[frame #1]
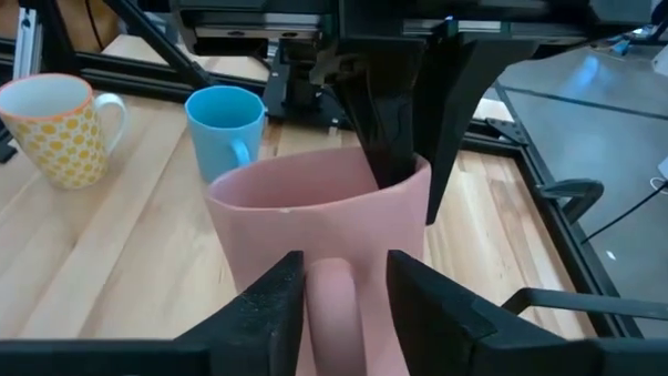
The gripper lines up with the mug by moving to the left.
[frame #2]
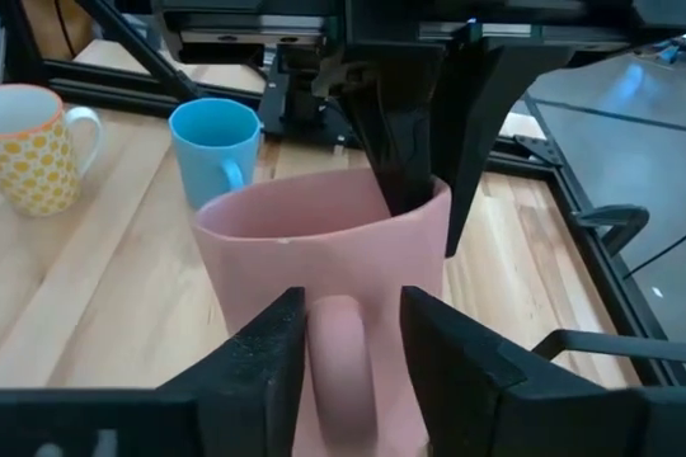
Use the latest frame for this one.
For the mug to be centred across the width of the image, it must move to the right.
